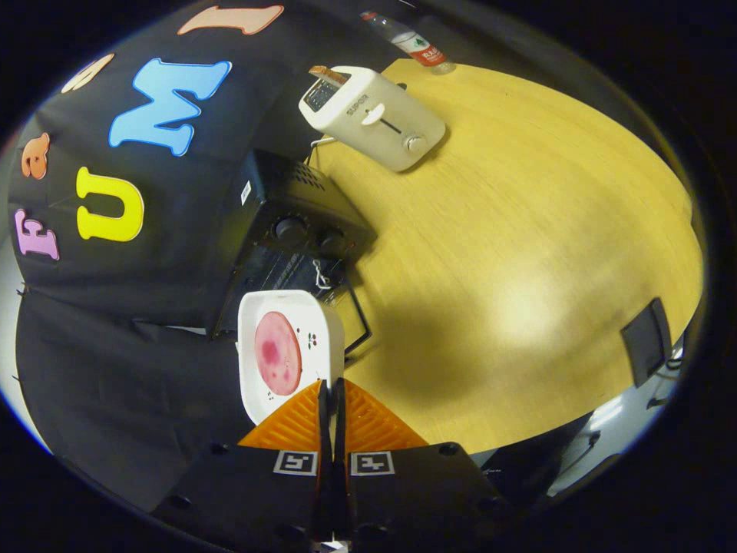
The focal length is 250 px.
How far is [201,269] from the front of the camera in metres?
0.772

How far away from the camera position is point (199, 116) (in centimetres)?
39.3

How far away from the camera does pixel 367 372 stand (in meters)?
0.336

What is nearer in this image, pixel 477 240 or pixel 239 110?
pixel 477 240

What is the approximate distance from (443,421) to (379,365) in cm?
13.1

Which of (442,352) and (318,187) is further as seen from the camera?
(318,187)

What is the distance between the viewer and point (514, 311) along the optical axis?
219 millimetres

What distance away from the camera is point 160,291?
2.398ft

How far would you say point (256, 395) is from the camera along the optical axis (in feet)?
0.653

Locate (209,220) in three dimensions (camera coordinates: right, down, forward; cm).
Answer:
(-50.2, -21.4, 65.6)

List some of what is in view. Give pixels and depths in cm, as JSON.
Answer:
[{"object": "square black-and-white marker", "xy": [295, 462], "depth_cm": 5.4}]

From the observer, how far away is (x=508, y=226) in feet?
0.799

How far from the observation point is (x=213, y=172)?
54.9 cm

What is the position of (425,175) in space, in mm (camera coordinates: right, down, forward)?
(92, -178, 346)

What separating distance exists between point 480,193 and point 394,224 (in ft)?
0.475

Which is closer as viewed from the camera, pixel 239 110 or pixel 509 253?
pixel 509 253

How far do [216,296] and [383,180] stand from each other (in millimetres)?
359

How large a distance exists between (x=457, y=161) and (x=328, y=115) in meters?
0.194
